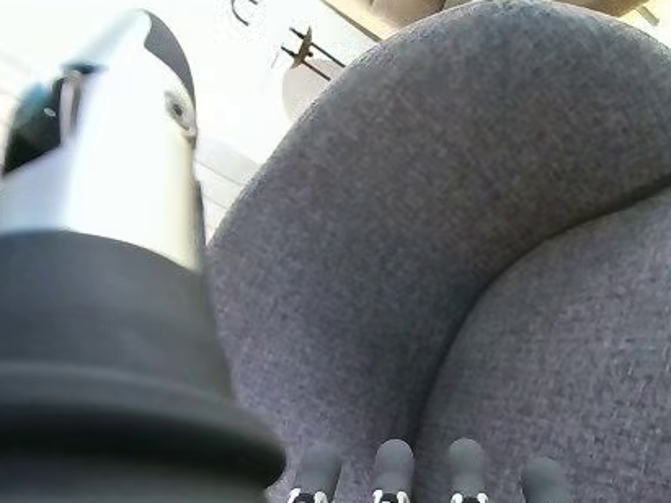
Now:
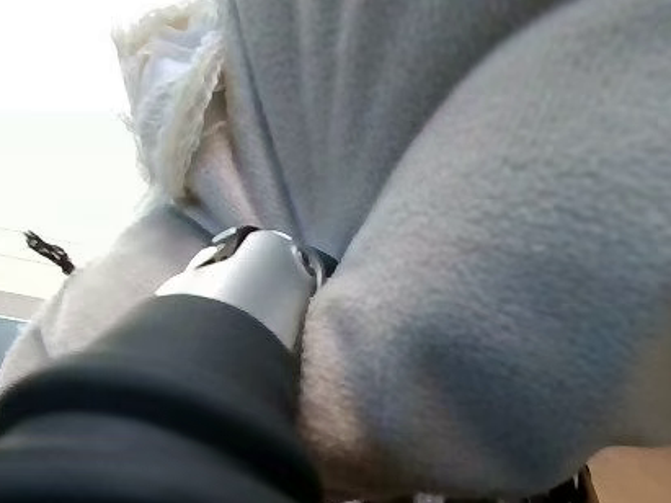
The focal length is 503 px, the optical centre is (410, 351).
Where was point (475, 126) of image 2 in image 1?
out of view
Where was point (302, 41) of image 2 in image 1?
out of view
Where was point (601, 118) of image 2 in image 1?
out of view
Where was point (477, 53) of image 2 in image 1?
out of view
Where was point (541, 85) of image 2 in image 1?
out of view
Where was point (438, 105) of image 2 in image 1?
out of view
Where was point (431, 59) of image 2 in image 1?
out of view
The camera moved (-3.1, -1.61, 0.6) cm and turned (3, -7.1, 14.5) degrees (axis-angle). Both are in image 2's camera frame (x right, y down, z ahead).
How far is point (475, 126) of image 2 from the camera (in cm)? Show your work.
Same point in image 1: out of view, so can't triangulate
Estimated depth ≈ 6.8 cm
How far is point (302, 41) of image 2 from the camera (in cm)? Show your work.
Same point in image 1: out of view, so can't triangulate
Estimated depth ≈ 9.2 cm
